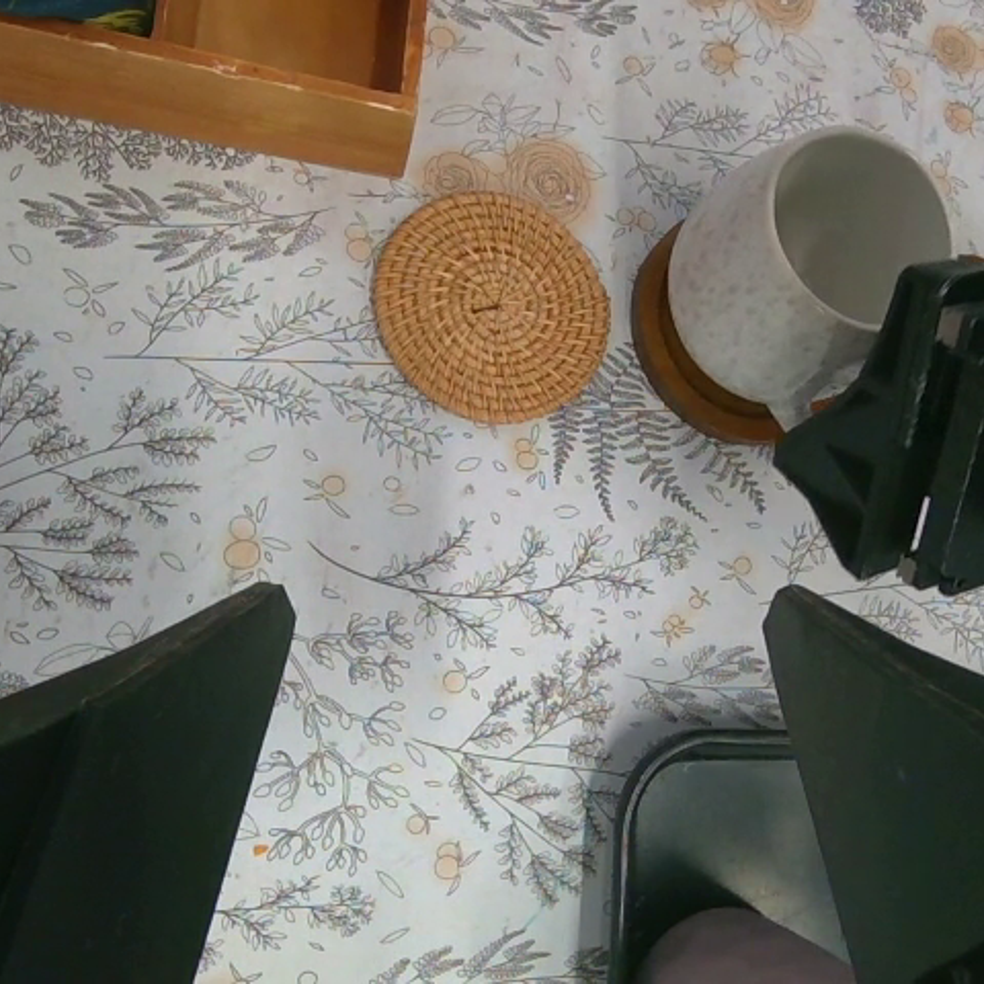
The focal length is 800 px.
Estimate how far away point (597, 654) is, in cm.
32.7
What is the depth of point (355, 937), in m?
0.29
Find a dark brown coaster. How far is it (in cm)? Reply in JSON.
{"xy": [675, 378], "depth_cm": 34.2}
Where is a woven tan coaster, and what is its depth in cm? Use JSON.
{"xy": [493, 308], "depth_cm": 32.8}
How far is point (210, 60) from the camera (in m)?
0.27
